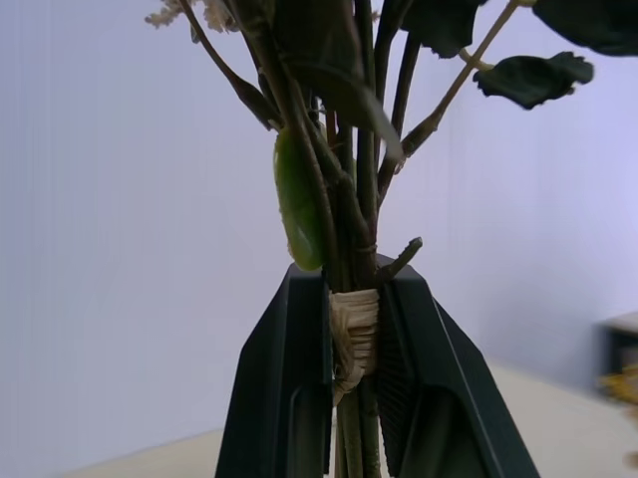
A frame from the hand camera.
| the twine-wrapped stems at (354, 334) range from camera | 0.078 m. |
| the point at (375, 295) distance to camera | 0.079 m. |
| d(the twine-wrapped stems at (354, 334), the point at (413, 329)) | 0.015 m. |
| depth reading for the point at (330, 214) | 0.076 m. |
